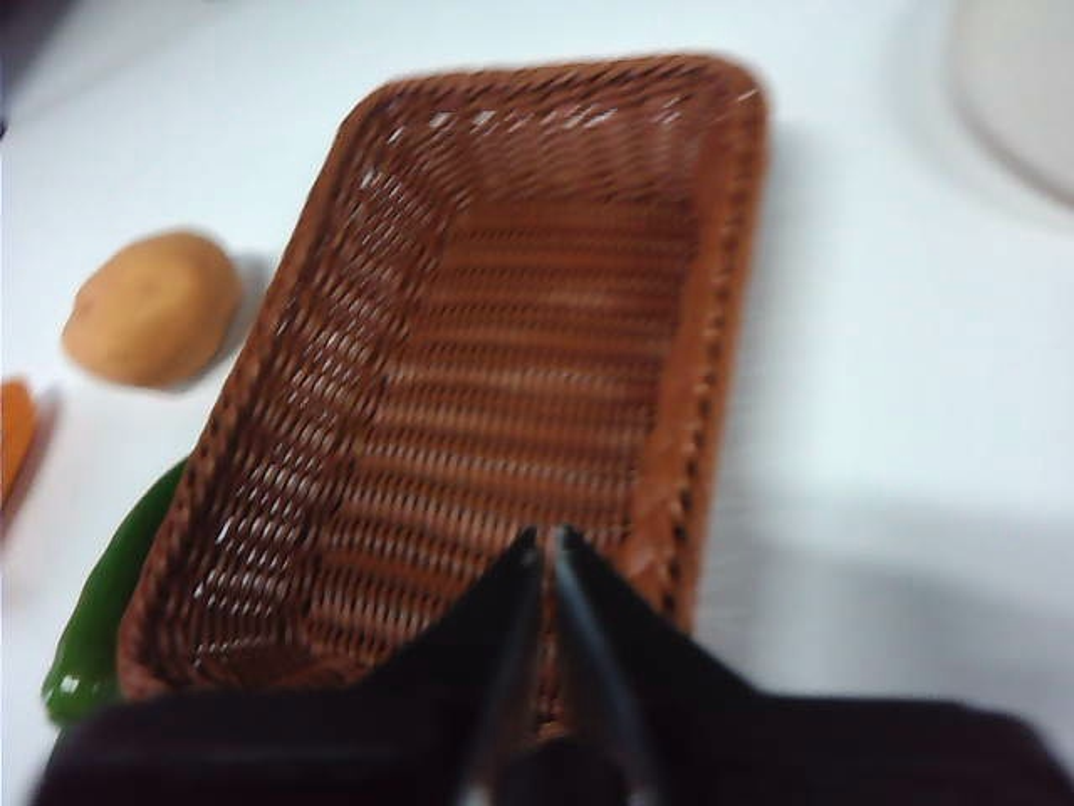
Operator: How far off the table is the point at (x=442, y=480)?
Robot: 1.7 cm
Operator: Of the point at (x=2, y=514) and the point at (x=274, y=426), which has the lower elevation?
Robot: The point at (x=2, y=514)
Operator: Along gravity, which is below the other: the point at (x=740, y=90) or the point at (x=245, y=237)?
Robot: The point at (x=245, y=237)
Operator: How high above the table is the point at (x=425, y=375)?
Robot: 1.7 cm
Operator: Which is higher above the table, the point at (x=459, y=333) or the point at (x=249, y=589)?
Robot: The point at (x=249, y=589)
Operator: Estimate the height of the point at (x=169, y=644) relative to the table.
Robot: 6.2 cm
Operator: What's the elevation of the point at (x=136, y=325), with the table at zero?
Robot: 5.2 cm
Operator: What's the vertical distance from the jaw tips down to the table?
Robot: 16.5 cm
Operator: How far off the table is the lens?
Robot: 28.3 cm
